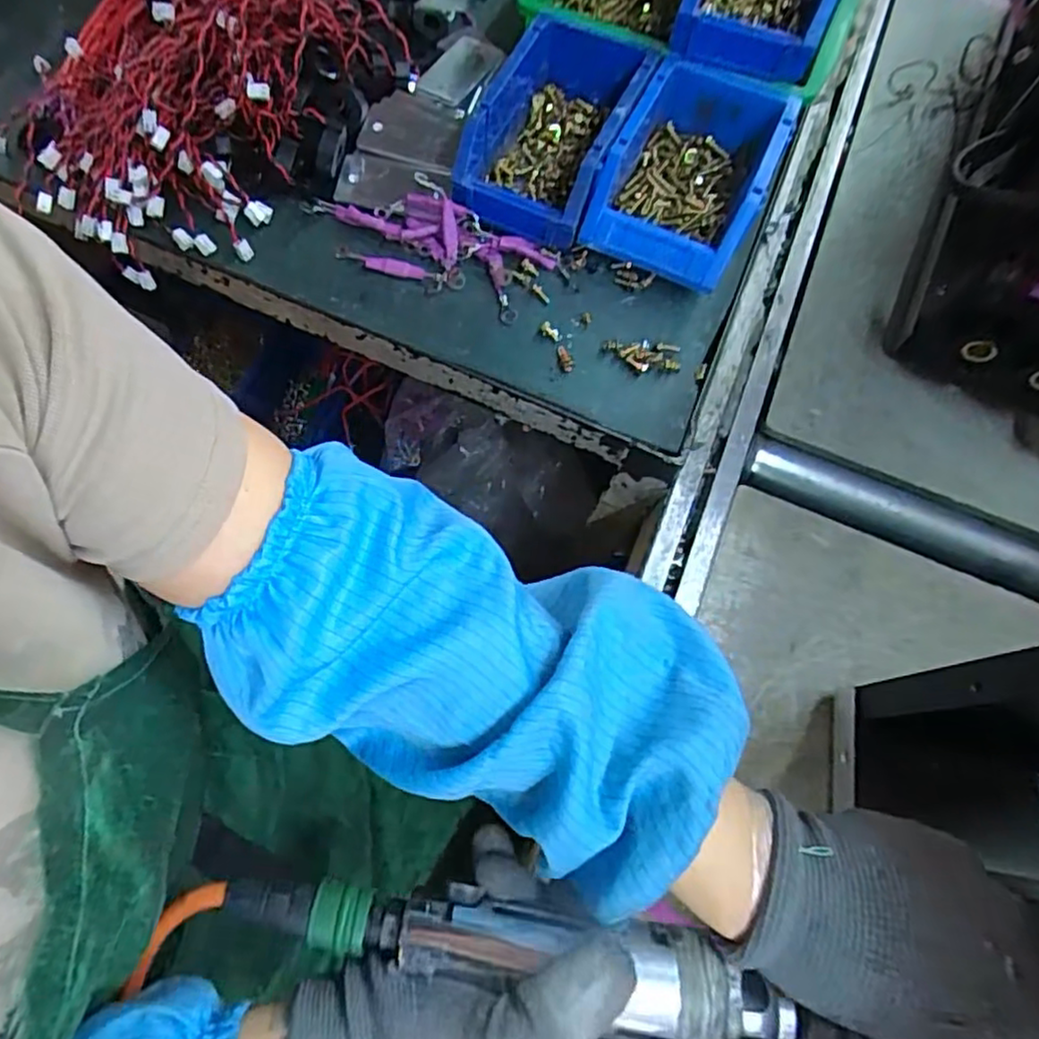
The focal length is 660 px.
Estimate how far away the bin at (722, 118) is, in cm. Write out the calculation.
Opposite edges: (729, 72), (649, 271)
Actual span ≈ 16.4 cm
Apparent span = √((729 − 649)² + (271 − 72)²) = 214 px
Depth = focal length × actual span / apparent span = 660 × 16.4 / 214 = 50.6 cm
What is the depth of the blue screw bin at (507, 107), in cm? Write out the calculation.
Opposite edges: (589, 30), (495, 228)
Actual span ≈ 17.2 cm
Apparent span = √((589 − 495)² + (228 − 30)²) = 219 px
Depth = focal length × actual span / apparent span = 660 × 17.2 / 219 = 51.8 cm
